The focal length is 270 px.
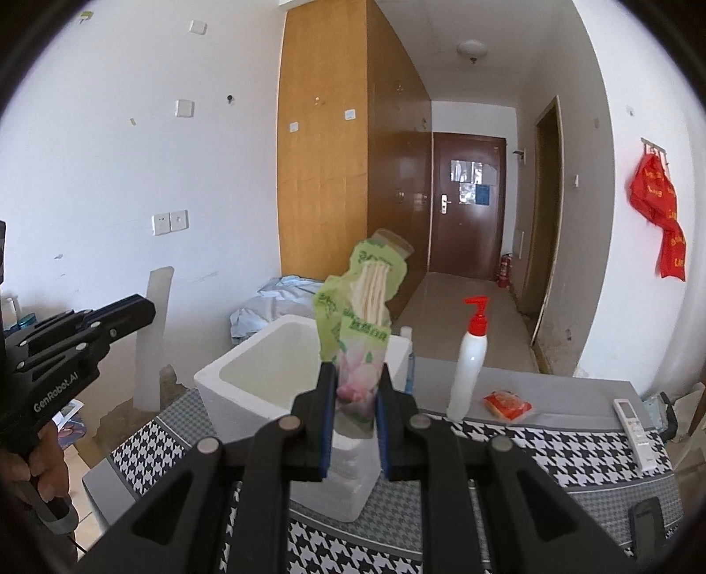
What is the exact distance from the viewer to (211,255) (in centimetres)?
117.3

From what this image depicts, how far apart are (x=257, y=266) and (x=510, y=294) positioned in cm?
295.8

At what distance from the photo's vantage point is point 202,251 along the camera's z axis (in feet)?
3.675

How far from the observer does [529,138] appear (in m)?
2.118

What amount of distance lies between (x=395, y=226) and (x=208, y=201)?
1.300m

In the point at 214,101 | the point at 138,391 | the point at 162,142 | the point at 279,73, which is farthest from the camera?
the point at 279,73

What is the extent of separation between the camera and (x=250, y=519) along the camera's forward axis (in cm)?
4.2

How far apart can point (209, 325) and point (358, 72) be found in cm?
156.1

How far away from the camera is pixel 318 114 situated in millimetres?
1253

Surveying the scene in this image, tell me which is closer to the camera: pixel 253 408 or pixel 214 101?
pixel 253 408

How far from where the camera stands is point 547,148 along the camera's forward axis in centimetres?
174.3

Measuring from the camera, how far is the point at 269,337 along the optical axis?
0.320 m

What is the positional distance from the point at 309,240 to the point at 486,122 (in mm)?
3160

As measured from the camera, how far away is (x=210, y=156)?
102.1cm

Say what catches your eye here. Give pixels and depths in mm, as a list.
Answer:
- red nozzle [478,325]: 338 mm
- black-and-white houndstooth cloth [552,446]: 288 mm

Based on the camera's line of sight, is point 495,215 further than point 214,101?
Yes

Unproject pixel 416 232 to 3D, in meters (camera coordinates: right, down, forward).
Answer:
(0.671, -0.722, 2.763)

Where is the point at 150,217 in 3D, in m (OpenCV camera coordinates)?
(-0.820, -0.334, 0.825)
